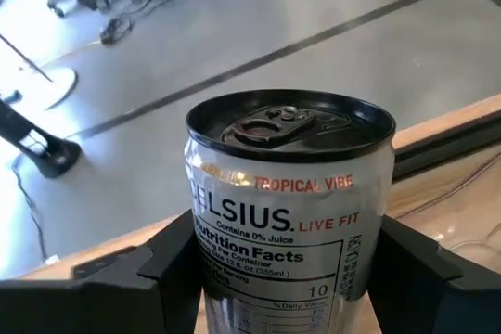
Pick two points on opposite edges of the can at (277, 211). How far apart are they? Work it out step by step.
Physical size ≈ 4.6 cm
Endpoints: (194, 211), (383, 211)
Size in pixels = 383 - 194 = 189 px
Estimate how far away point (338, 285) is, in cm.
7.2
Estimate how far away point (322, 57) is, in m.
1.59
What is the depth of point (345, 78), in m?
1.47
